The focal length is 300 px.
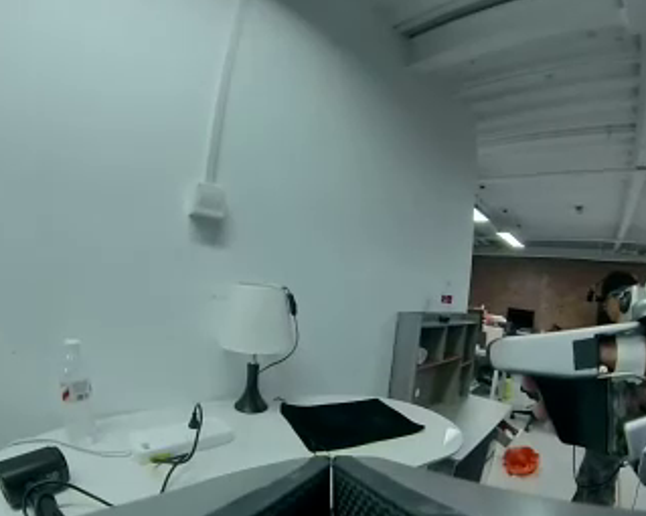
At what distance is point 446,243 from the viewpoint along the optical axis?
6.103 ft

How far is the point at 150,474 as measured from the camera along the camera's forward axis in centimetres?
42.7

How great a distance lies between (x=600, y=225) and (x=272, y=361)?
18.321ft

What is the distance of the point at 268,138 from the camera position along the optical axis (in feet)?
3.209

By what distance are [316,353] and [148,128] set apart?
90.8 centimetres

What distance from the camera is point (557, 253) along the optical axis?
454.6 centimetres

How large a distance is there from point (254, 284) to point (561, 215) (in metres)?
4.976

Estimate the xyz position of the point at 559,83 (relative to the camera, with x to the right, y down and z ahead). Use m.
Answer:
(1.574, -1.251, 1.667)

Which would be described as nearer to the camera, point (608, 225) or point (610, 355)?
point (610, 355)

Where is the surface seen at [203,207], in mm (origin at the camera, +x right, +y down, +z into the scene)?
(-316, -140, 790)

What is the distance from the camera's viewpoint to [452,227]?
1926 millimetres

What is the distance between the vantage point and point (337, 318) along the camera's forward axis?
117.9 centimetres

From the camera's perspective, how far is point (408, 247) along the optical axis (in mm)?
1542

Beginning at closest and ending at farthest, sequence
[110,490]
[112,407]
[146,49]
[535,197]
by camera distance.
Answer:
[110,490] < [112,407] < [146,49] < [535,197]

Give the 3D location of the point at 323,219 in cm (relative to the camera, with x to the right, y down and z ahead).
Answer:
(0.0, -14.3, 113.5)

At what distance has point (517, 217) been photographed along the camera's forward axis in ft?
14.427

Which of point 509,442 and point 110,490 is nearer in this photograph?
point 110,490

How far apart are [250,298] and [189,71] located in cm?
67.2

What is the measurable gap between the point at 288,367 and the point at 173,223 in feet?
1.972

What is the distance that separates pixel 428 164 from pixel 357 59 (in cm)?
70.4

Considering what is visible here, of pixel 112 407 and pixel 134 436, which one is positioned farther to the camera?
pixel 112 407

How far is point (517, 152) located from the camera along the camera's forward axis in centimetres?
266.7

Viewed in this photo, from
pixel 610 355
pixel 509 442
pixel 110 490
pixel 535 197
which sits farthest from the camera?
pixel 535 197
